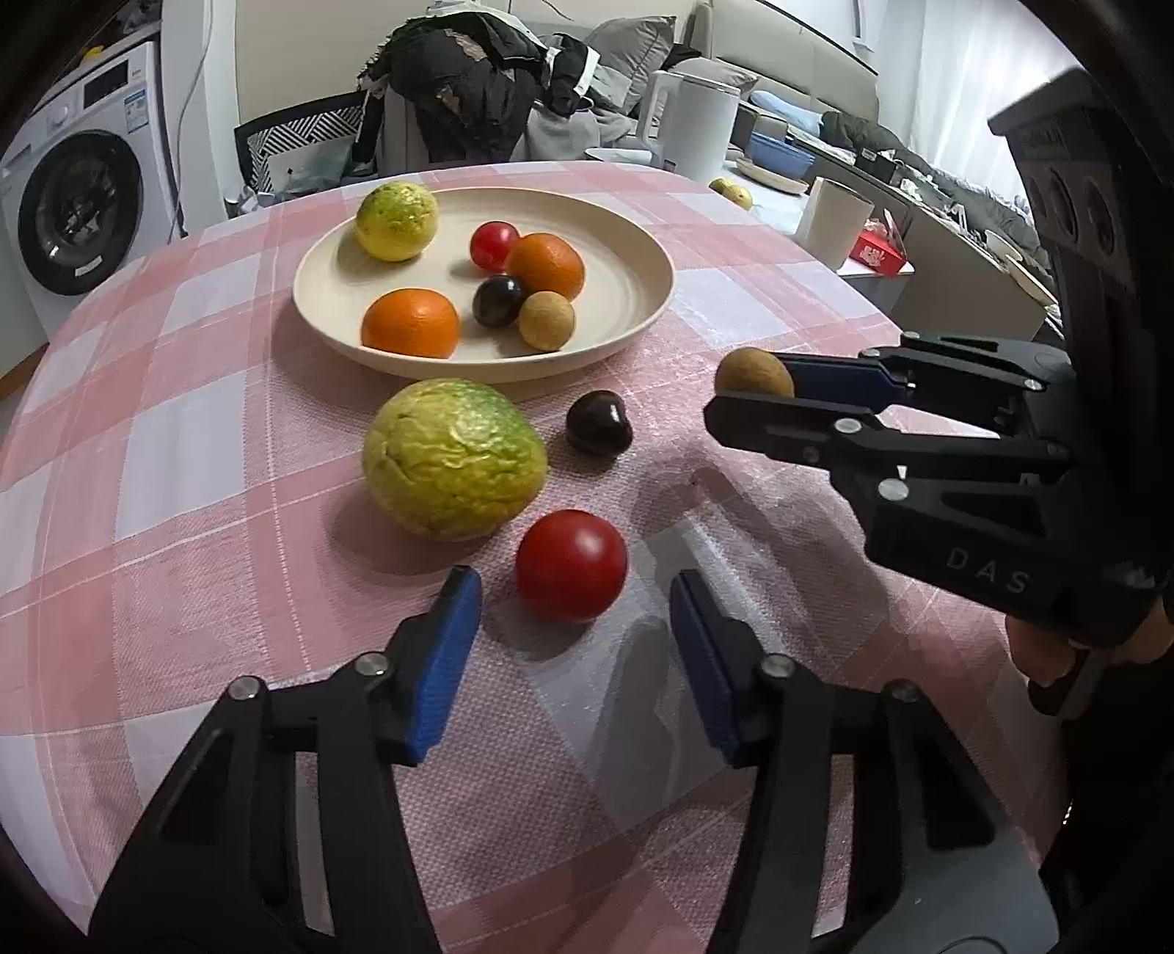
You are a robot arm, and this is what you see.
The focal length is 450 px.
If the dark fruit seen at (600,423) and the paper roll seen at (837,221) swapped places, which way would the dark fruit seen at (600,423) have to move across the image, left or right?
Right
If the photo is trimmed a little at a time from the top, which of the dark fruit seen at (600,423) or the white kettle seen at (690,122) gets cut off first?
The white kettle
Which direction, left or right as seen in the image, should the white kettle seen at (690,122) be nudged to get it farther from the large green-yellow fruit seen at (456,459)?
Right
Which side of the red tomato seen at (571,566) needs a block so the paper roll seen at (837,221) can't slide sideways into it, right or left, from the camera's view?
Right
